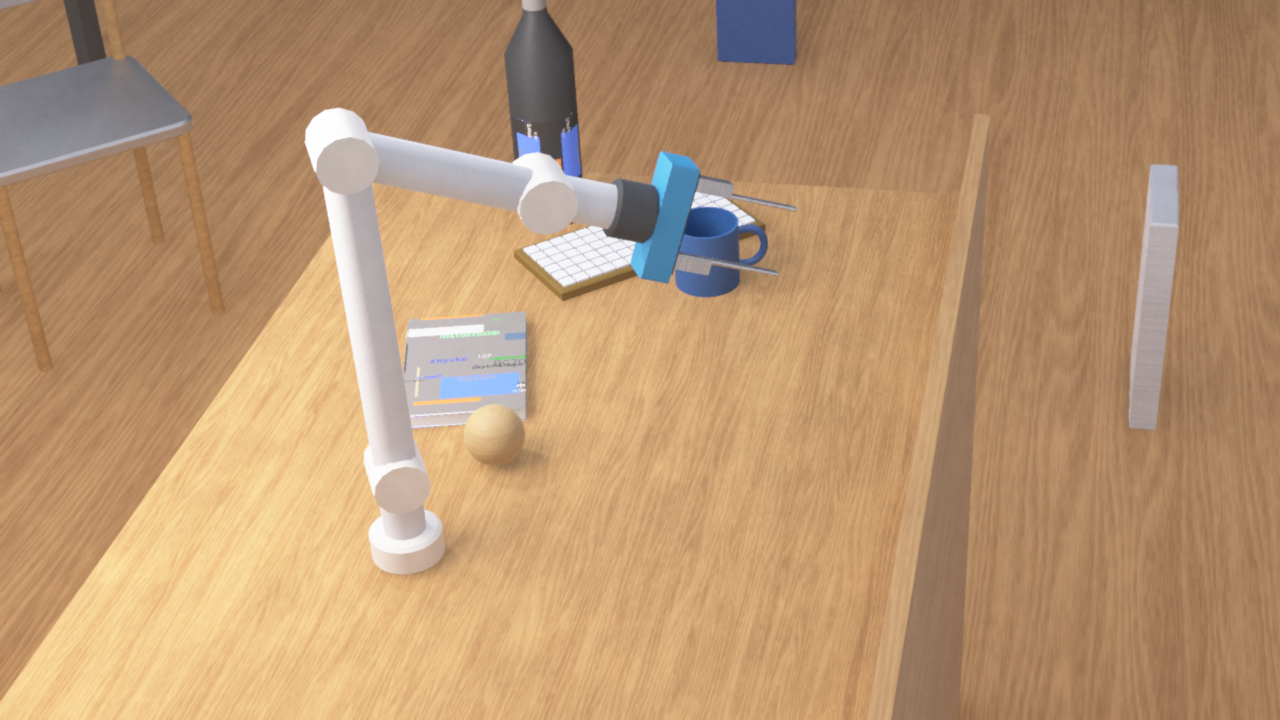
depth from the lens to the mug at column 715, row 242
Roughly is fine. ~8 feet
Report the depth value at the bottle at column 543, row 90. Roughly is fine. ~8 feet
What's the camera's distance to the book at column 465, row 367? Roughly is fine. ~7 feet
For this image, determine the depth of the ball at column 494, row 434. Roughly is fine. ~7 feet
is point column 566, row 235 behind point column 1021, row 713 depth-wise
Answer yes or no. no
